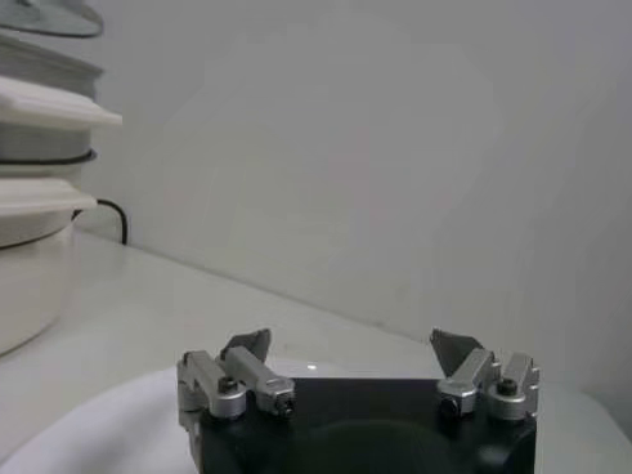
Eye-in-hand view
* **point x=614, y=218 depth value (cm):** 43.9
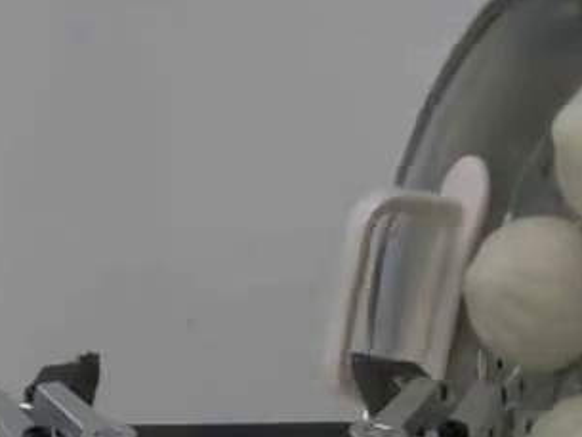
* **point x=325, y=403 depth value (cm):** 55.7
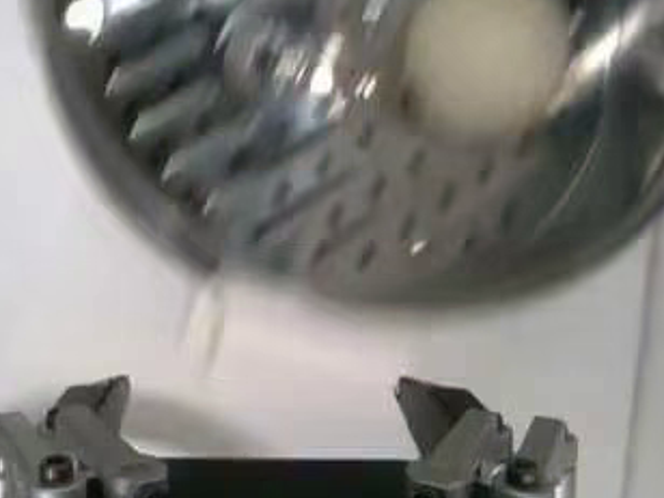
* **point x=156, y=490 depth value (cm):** 14.5
